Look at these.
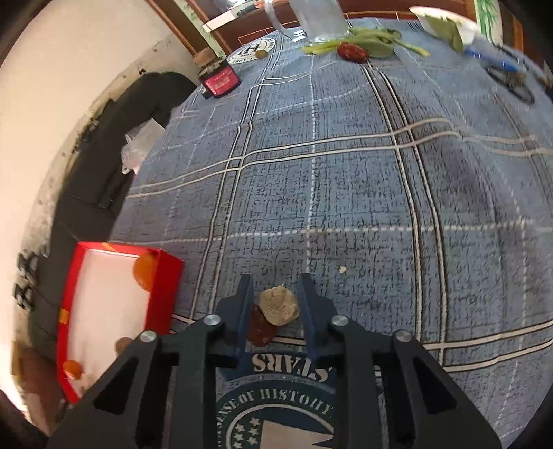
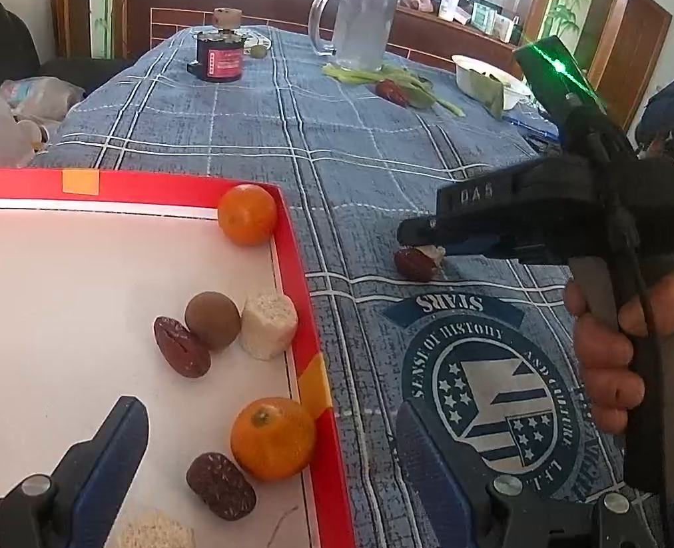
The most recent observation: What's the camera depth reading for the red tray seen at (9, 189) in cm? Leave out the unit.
19.4

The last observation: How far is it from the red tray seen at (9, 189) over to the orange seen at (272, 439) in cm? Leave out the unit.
22.3

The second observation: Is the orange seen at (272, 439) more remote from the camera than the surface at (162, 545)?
Yes.

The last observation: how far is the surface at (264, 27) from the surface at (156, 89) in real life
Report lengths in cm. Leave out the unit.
37.5

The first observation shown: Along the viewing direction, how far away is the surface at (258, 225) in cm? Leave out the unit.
15.7

